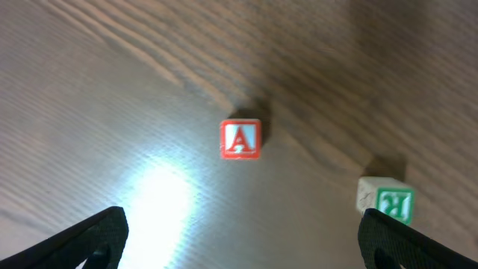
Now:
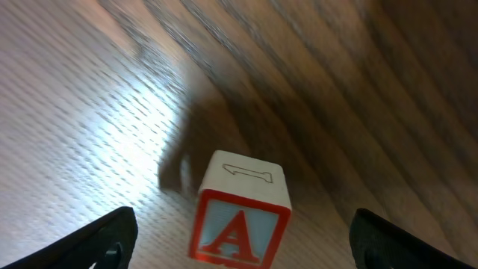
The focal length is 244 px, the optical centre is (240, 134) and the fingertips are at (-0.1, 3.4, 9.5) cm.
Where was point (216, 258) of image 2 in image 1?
[235, 154]
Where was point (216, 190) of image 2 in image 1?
[227, 120]
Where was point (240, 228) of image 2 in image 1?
[241, 136]
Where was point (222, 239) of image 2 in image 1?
[234, 144]
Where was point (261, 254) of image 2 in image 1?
[253, 147]
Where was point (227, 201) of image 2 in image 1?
[232, 123]
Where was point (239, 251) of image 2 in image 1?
[243, 148]
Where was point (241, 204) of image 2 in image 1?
[238, 123]
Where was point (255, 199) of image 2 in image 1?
[244, 119]
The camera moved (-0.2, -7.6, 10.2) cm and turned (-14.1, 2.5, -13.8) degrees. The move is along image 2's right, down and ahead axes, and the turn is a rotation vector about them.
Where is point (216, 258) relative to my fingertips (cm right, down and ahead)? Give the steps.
In image 1: (235, 154)
Lens distortion: small
Without the rotation = (235, 154) rotated by (14.1, -2.5, 13.8) degrees = (227, 91)
Parallax in y = 91 - 258 = -167 px
Pixels from centre = 91 - 134 = -43 px
Depth = (focal length · move down - pixels from centre · move ahead) / parallax = (244 · (-7.6) - (-43) · 10.2) / (-167) = (-1854.4 - (-438.6)) / (-167) = -1415.8 / (-167) = 8.5 cm
Right of the camera = (x - centre x) · depth / focal length = (216 - 240) · 8.5 / 244 = -0.8 cm
Down from the camera = (y - centre y) · depth / focal length = (258 - 134) · 8.5 / 244 = 4.3 cm
Offset = (right, down, depth) - fingertips = (-0.8, 4.3, 8.5) - (-0.1, 3.4, 9.5) = (-0.7, 0.9, -1.0) cm
If I closed now, would that point be between the fingertips? yes
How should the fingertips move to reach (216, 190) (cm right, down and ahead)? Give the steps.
In image 1: (227, 120)
Lens distortion: small
Without the rotation = (227, 120) rotated by (14.1, -2.5, 13.8) degrees = (227, 54)
Parallax in y = 54 - 190 = -136 px
Pixels from centre = 54 - 134 = -80 px
Depth = (focal length · move down - pixels from centre · move ahead) / parallax = (244 · (-7.6) - (-80) · 10.2) / (-136) = (-1854.4 - (-816)) / (-136) = -1038.4 / (-136) = 7.6 cm
Right of the camera = (x - centre x) · depth / focal length = (216 - 240) · 7.6 / 244 = -0.7 cm
Down from the camera = (y - centre y) · depth / focal length = (190 - 134) · 7.6 / 244 = 1.7 cm
Offset = (right, down, depth) - fingertips = (-0.7, 1.7, 7.6) - (-0.1, 3.4, 9.5) = (-0.6, -1.7, -1.9) cm
If I closed now, would that point be between the fingertips? no
